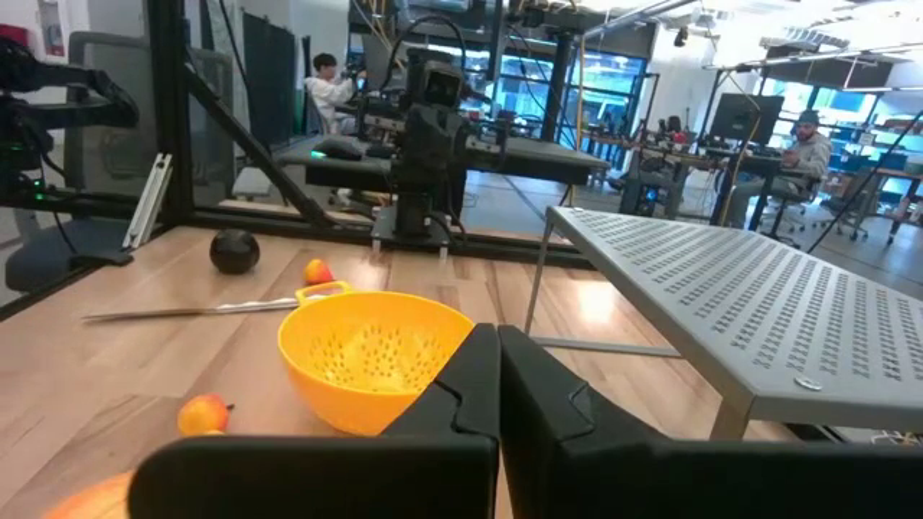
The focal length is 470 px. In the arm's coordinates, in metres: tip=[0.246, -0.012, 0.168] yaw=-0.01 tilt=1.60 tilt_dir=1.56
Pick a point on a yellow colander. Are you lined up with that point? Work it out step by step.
Yellow colander: at (369, 343)
Spot straight below the gripper: below the picture
Offset right in the picture ≈ -0.065 m
Offset up in the picture ≈ 0.267 m
Picture right, in the arm's axes = (cos(yaw), sin(yaw)) = (cos(-0.01), sin(-0.01)) = (1.000, -0.010)
Picture up, in the arm's axes = (-sin(yaw), cos(yaw)) = (0.010, 1.000)
Move = offset right × picture right + offset up × picture up = -0.065 × (1.000, -0.010) + 0.267 × (0.010, 1.000) = (-0.062, 0.268) m
Goal = tip + move = (0.246, -0.012) + (-0.062, 0.268) = (0.184, 0.256) m
Length of the move = √((-0.062)² + 0.268²) = 0.275 m
Lined up (within 0.02 m)? 0.275 ≥ 0.02, so no
